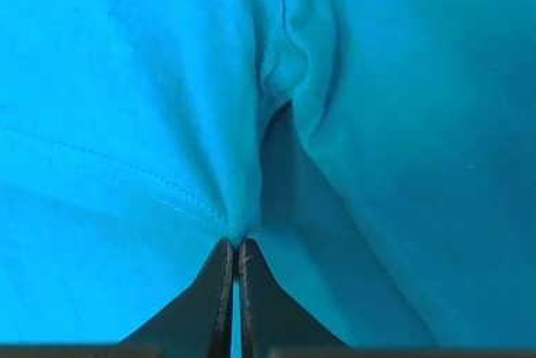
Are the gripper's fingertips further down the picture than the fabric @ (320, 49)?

yes

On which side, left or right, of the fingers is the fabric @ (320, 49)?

right

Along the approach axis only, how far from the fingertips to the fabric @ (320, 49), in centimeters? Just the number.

3.8

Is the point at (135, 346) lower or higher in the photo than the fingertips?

lower

